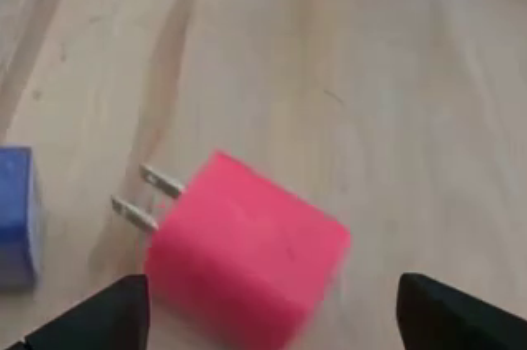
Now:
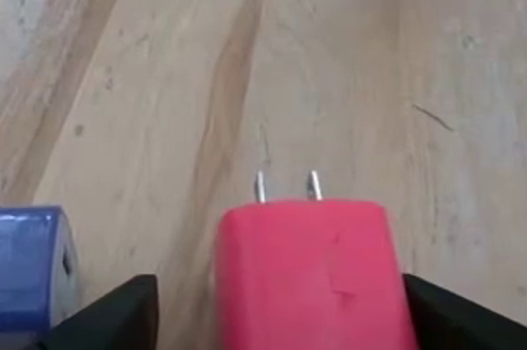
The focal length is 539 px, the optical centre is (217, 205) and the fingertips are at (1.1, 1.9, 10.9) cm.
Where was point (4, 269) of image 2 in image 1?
out of view
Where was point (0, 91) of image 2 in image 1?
out of view
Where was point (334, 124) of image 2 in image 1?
[255, 99]
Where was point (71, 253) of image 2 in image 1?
[39, 189]
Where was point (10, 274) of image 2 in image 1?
out of view
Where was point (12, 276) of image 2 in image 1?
out of view
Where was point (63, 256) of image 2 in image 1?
[34, 189]
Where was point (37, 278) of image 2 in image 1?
[17, 200]
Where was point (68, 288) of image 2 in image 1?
[38, 214]
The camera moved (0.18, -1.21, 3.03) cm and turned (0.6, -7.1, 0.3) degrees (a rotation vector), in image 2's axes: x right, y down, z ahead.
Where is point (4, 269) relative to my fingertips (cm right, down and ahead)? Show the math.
Same point in image 1: out of view, so can't triangulate
Estimated depth ≈ 9.1 cm
Right of the camera = (x - centre x) × depth / focal length = (4 - 217) × 9.1 / 539 = -3.6 cm
Down from the camera = (y - centre y) × depth / focal length = (269 - 205) × 9.1 / 539 = 1.1 cm
From the fingertips = (right, down, depth) - fingertips = (-3.6, 1.1, 9.1) - (1.1, 1.9, 10.9) = (-4.7, -0.8, -1.8) cm
Would closing now pinch that exact spot? maybe
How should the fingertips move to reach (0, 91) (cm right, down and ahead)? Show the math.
Same point in image 1: out of view, so can't triangulate
Estimated depth ≈ 15.0 cm
Right of the camera = (x - centre x) × depth / focal length = (0 - 217) × 15.0 / 539 = -6.0 cm
Down from the camera = (y - centre y) × depth / focal length = (91 - 205) × 15.0 / 539 = -3.2 cm
From the fingertips = (right, down, depth) - fingertips = (-6.0, -3.2, 15.0) - (1.1, 1.9, 10.9) = (-7.1, -5.1, 4.1) cm
Would closing now pinch that exact spot? no
